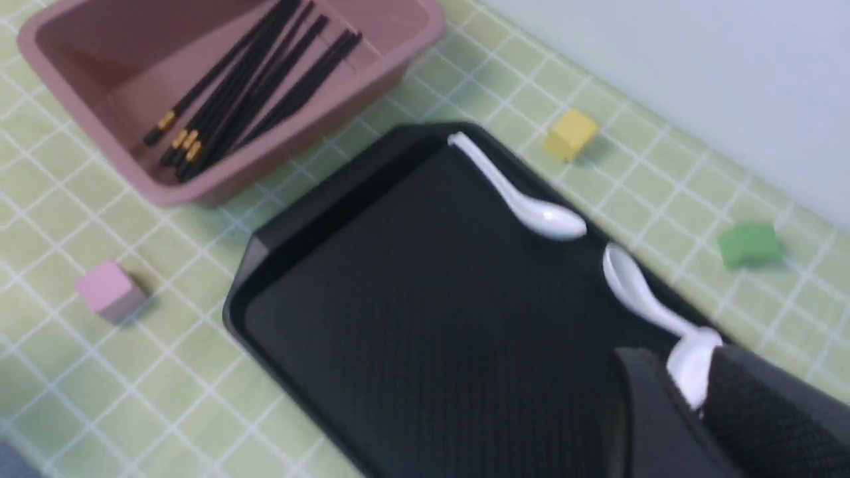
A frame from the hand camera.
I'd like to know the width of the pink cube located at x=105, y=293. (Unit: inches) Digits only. 2.0
